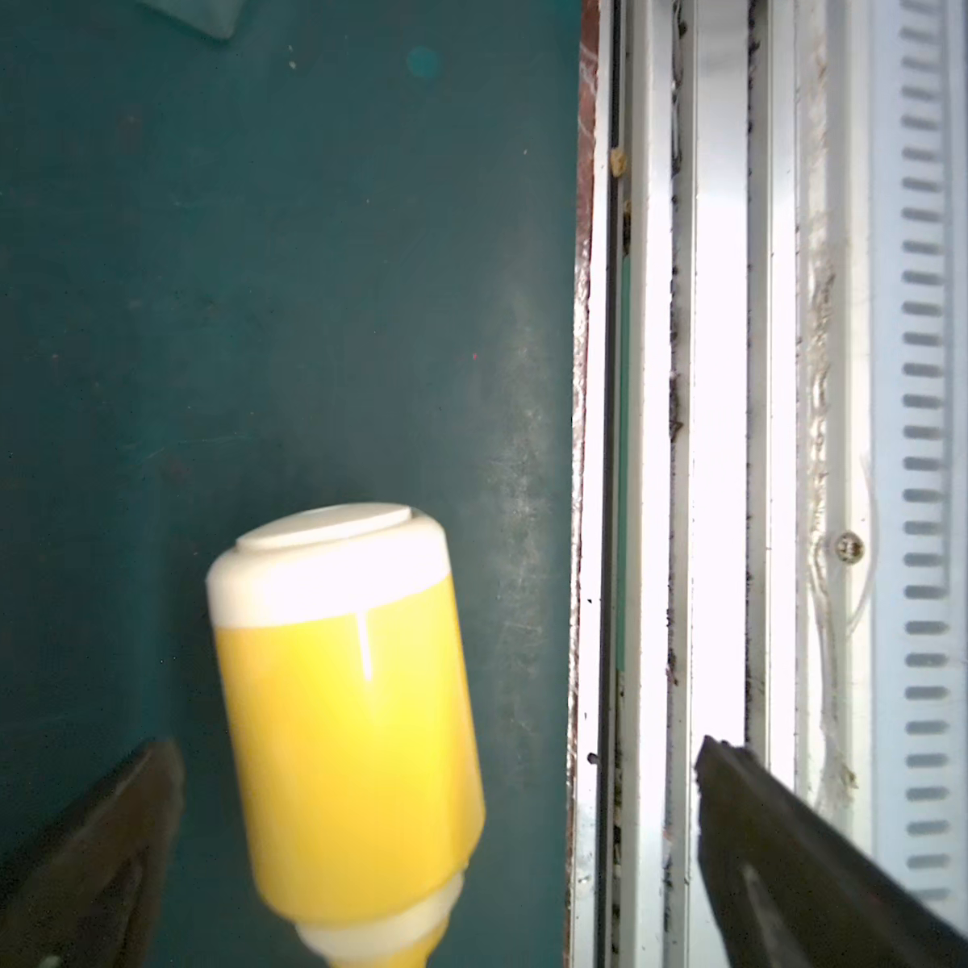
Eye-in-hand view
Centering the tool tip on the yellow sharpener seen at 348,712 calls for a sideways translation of 16mm to the left.
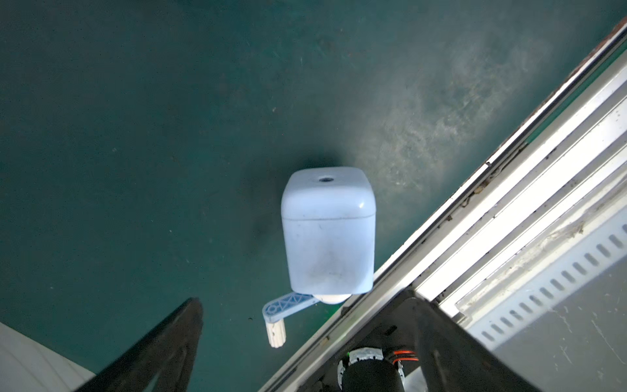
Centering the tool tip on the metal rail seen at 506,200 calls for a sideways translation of 167mm to the right.
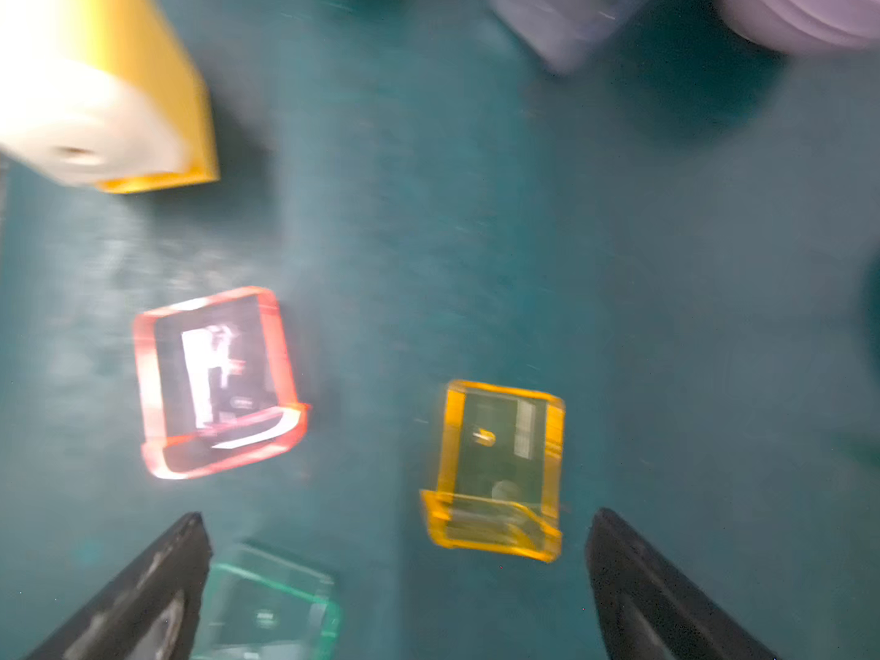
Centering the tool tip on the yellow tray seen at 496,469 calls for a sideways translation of 50mm to the right.
